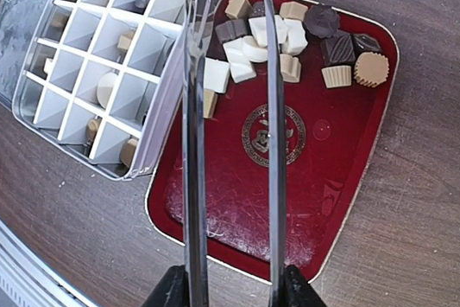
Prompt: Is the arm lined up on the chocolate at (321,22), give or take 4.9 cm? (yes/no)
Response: no

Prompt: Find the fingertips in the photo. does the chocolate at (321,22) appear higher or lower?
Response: higher

